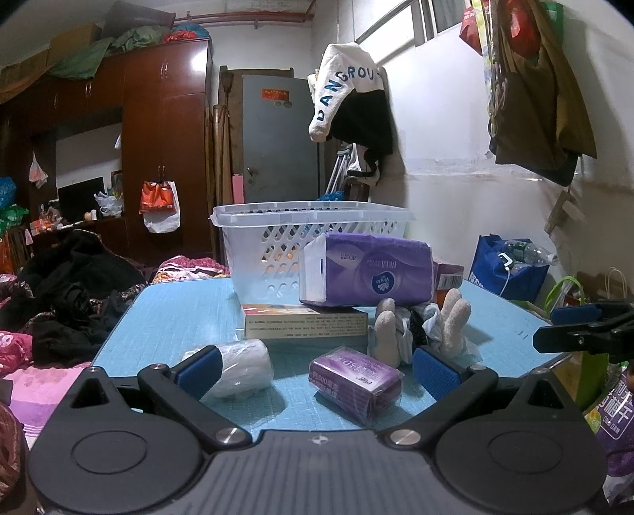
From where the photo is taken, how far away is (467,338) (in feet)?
1.040

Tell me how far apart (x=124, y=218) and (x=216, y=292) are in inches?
93.94

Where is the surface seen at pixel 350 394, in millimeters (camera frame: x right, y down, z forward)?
(24, 82, 201)

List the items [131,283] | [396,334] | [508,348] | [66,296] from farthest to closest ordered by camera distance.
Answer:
[131,283] → [66,296] → [508,348] → [396,334]

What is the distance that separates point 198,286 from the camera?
0.479m

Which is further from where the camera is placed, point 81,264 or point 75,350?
point 81,264

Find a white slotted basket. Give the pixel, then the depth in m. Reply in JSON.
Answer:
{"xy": [277, 238], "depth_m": 0.352}

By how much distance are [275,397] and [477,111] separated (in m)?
1.165

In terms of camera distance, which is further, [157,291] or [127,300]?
[127,300]

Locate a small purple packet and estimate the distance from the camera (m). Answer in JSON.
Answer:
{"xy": [357, 380], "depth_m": 0.201}

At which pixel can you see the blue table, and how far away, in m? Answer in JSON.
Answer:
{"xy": [170, 317], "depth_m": 0.363}

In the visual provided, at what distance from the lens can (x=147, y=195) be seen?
2.119 metres

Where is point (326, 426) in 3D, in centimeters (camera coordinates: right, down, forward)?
(0.7, 10.7, 19.8)

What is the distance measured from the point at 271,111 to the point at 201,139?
0.769m

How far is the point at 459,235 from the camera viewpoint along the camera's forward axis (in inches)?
43.01

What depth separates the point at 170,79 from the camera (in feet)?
6.160

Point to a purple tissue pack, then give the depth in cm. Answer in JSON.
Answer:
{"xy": [368, 273], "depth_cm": 27.2}

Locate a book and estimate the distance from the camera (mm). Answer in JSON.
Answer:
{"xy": [304, 324], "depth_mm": 278}

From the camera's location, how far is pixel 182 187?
88.49 inches

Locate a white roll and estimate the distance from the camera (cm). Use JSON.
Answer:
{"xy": [246, 368], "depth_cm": 21.6}

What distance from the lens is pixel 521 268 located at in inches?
26.70

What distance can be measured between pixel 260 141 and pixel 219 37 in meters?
1.427

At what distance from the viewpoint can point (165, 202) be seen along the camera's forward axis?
85.35 inches
